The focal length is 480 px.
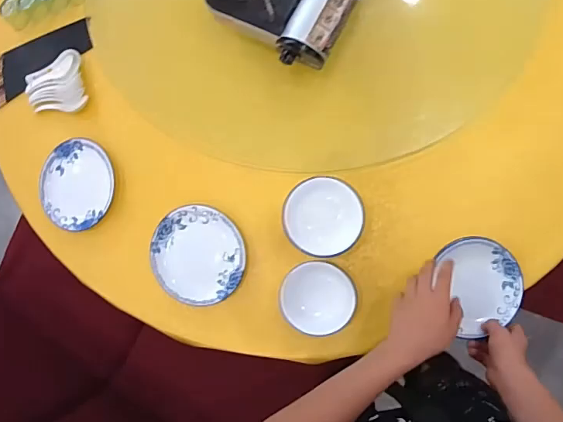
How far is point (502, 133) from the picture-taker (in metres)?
0.723

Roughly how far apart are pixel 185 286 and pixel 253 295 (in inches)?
4.40

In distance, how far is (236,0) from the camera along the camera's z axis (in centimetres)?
72.7

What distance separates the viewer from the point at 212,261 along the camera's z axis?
0.776m

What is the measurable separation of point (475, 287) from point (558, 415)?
0.881 ft

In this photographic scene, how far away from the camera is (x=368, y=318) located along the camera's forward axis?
0.745 meters

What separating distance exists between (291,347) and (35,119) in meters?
0.630

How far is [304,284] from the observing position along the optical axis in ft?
2.336

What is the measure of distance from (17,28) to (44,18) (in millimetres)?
71

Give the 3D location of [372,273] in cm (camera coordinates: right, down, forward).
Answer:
(14.0, 10.0, 74.7)

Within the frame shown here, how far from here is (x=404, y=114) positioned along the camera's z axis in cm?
75.9

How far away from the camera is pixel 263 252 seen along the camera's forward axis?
777mm

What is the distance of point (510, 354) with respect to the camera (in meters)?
0.604

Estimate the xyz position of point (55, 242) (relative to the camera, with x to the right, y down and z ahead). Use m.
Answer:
(-0.412, 0.073, 0.801)

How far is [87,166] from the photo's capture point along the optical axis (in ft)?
2.656

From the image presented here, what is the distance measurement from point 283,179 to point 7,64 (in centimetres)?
65.2

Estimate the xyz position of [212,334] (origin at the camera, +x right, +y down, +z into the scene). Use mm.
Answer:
(-119, 204, 773)

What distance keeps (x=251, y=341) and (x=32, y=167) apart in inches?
19.82
